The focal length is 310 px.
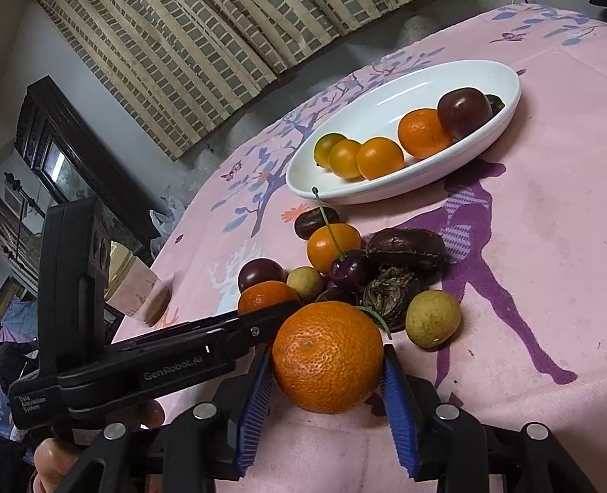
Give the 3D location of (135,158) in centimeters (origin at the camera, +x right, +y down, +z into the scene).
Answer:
(-93.3, -50.4, 150.2)

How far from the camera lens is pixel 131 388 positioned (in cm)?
10.4

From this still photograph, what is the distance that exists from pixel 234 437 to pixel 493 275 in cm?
13.9

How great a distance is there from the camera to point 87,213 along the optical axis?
0.406 feet

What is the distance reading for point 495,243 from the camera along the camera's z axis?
0.15m

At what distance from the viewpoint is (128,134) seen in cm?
139.7

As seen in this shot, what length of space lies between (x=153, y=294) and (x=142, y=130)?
1.33m

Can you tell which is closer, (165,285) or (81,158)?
(165,285)

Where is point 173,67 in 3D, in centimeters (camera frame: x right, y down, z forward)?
(-56.4, -77.6, 109.7)

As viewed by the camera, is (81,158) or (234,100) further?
(81,158)

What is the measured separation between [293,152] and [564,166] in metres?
0.41

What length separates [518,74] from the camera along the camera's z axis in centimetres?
24.1

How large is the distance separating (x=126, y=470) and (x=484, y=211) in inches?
8.09

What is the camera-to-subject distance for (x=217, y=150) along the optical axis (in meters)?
1.39

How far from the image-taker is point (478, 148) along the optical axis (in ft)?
0.58

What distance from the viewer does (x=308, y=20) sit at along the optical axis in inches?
32.69

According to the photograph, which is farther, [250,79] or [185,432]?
[250,79]
